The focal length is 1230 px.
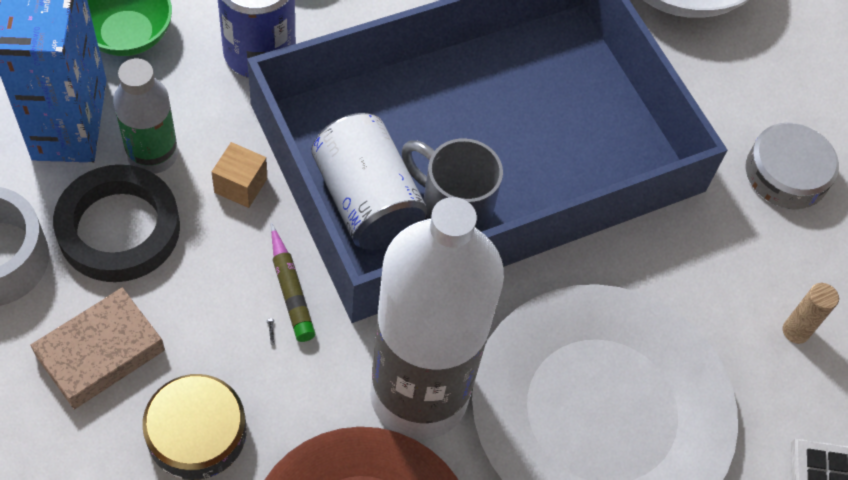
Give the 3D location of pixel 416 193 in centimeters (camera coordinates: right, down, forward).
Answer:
(-0.7, -4.2, 111.9)

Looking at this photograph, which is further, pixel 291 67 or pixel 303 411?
pixel 291 67

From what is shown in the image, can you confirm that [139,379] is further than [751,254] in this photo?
No

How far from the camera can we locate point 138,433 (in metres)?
1.055

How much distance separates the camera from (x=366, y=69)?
1250mm

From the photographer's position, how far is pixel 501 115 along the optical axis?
1.243 m

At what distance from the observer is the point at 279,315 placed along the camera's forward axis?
1.119 meters

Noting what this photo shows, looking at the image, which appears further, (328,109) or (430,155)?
(328,109)

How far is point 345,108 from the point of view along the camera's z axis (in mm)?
1232

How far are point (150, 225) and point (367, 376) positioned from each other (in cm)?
25.3

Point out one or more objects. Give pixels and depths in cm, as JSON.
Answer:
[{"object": "bottle", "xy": [433, 321], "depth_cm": 86.7}, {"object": "cylinder", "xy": [810, 313], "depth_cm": 109.6}]

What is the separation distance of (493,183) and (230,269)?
256mm

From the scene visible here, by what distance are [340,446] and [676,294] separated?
351 mm

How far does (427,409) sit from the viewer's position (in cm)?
100.9

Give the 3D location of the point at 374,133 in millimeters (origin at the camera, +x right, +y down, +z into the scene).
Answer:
(-46, -98, 1135)

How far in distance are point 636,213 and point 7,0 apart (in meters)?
0.605

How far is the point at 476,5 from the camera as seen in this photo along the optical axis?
4.061ft

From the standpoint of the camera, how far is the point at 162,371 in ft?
3.556
